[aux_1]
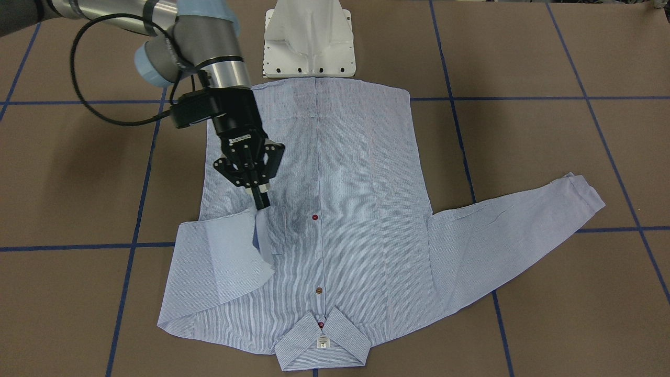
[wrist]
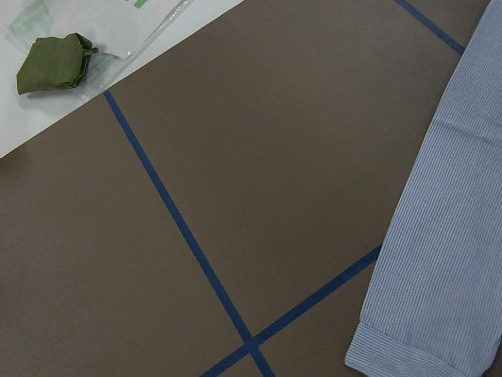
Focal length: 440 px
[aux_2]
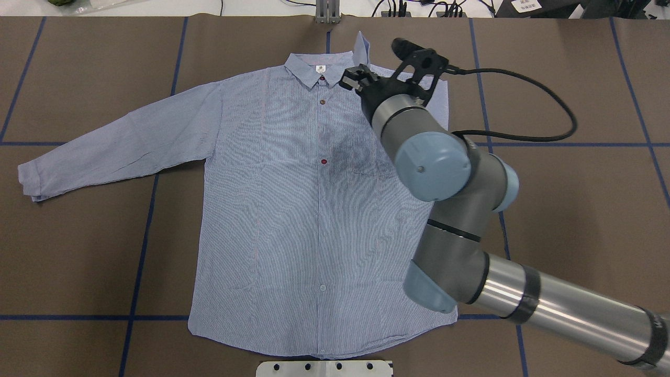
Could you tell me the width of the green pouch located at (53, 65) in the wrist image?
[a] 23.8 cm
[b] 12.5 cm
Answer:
[b] 12.5 cm
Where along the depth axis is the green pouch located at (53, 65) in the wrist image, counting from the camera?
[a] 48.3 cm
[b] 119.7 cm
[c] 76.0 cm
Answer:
[c] 76.0 cm
